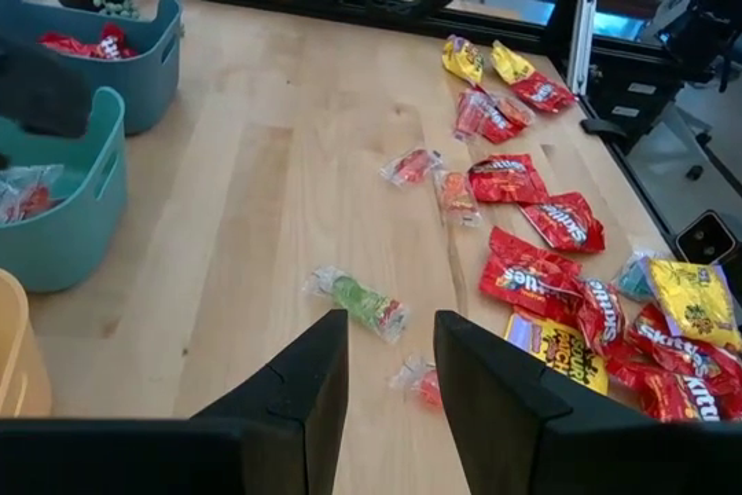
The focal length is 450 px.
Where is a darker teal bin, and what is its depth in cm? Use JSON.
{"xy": [47, 248], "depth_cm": 25.0}
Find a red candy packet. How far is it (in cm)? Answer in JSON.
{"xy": [564, 220], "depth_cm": 40.6}
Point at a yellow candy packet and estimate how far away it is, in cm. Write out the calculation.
Location: (462, 57)
Endpoints: (443, 48), (483, 68)
Span in the image = √((483 - 443)² + (68 - 48)²) = 45 px
Physical span ≈ 6.0 cm
Depth = focal length × physical span / span in the image = 450 × 6.0 / 45 = 60.0 cm
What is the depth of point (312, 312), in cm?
31.3
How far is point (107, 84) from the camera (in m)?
0.348
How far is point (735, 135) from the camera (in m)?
2.548
